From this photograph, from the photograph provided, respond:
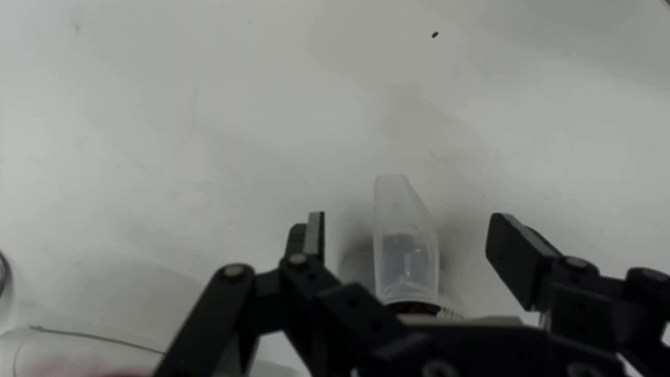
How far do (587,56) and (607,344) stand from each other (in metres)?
0.191

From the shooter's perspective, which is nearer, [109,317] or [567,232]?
[567,232]

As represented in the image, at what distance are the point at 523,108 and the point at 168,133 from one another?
0.213 meters

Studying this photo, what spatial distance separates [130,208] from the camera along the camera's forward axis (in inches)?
9.93

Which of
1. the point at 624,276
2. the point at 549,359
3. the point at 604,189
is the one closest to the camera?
the point at 549,359

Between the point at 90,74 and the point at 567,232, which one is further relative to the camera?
the point at 567,232

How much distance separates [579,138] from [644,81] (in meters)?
0.044

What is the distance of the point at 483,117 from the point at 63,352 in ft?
1.083

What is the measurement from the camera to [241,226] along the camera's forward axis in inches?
10.01

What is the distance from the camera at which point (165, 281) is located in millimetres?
268

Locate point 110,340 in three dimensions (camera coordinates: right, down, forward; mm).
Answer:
(-166, 113, 286)

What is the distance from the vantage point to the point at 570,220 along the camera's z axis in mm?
245

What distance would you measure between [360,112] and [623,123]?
15.4cm

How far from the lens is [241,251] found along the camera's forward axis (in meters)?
0.259

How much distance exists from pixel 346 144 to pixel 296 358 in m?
0.163

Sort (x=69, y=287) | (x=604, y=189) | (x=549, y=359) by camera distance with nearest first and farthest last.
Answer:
(x=549, y=359) < (x=604, y=189) < (x=69, y=287)

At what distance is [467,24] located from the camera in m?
0.213

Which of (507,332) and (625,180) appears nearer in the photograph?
(507,332)

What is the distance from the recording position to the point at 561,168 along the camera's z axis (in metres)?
0.235

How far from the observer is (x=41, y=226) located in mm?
257

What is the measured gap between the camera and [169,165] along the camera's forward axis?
9.54 inches

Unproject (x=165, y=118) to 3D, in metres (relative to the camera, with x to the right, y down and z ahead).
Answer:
(-0.102, -0.043, 0.233)

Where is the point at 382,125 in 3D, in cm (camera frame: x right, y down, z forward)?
(2.9, -3.8, 23.1)
